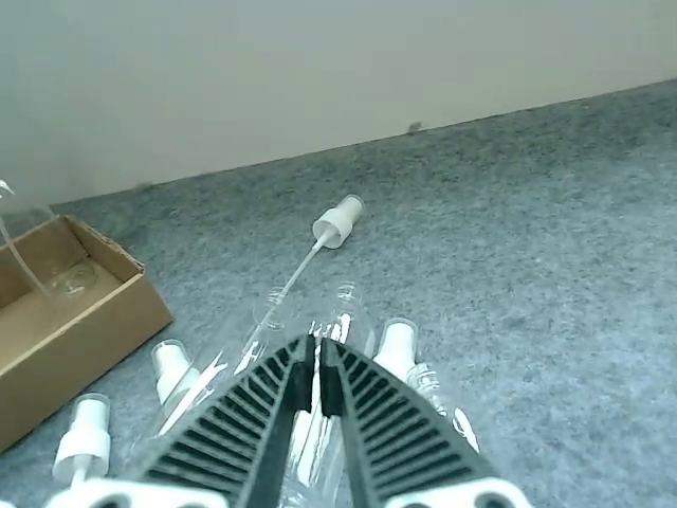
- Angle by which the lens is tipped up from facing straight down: 52°
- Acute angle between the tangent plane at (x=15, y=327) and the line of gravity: 88°
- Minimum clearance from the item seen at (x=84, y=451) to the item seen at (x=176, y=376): 0.028m
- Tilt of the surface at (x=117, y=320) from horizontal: 86°
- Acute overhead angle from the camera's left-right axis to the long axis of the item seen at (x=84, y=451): 81°
